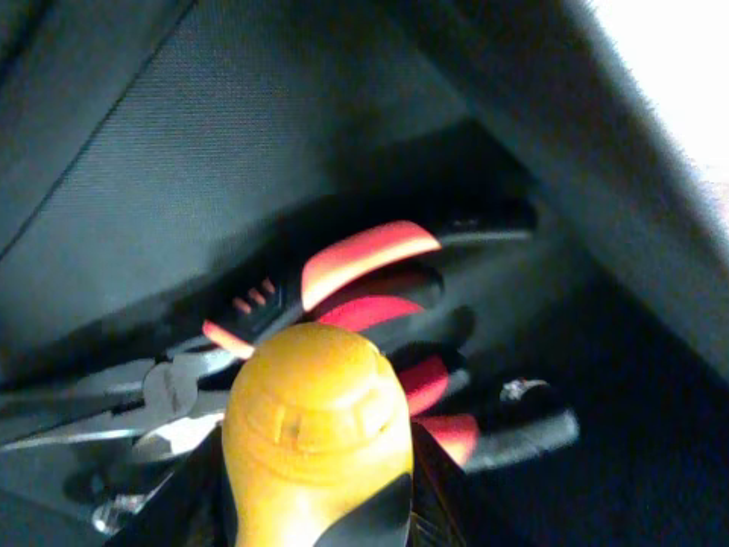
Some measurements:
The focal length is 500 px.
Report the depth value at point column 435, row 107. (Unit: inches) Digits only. 5.0
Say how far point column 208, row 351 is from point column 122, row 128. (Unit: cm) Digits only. 6.1
